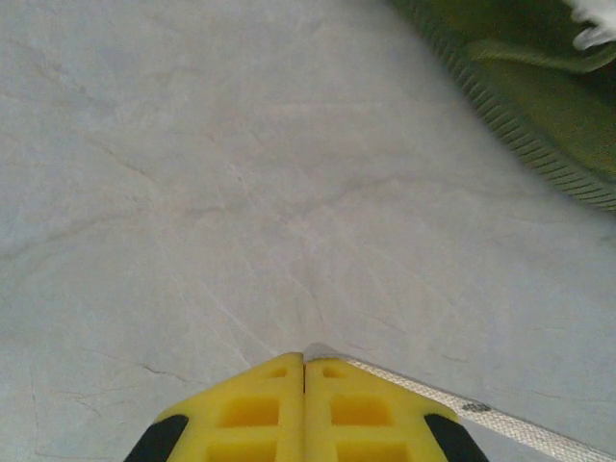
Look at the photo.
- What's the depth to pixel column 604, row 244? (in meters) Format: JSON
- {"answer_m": 0.201}
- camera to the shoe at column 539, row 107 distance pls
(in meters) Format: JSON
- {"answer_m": 0.171}
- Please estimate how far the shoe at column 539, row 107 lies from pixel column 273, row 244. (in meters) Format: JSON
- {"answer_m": 0.142}
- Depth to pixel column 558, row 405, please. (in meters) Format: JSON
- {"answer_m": 0.190}
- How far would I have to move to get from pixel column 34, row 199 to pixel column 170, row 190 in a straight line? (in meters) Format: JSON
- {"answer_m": 0.073}
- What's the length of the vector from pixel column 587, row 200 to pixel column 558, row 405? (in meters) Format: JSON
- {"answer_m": 0.106}
